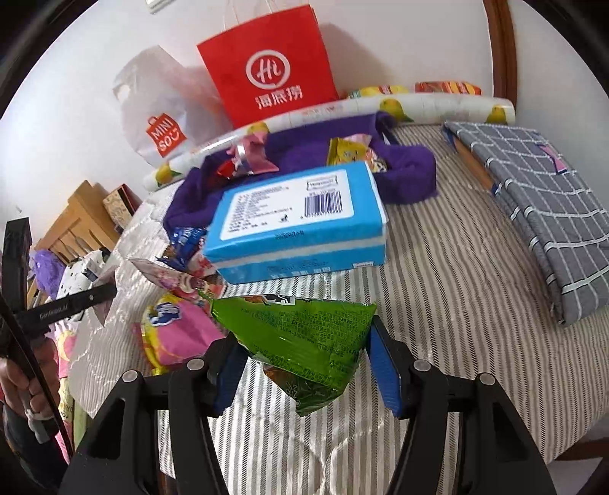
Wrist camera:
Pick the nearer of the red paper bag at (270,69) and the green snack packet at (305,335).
the green snack packet
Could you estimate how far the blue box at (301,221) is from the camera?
around 17.8 centimeters
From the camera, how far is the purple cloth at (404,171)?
around 22.1 centimeters
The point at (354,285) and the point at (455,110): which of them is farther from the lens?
the point at (455,110)
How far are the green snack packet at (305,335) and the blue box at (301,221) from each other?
around 10.3 centimeters
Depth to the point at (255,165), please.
around 34.0 centimeters
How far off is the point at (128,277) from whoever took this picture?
around 30.3 centimeters
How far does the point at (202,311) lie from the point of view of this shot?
around 17.9 centimeters
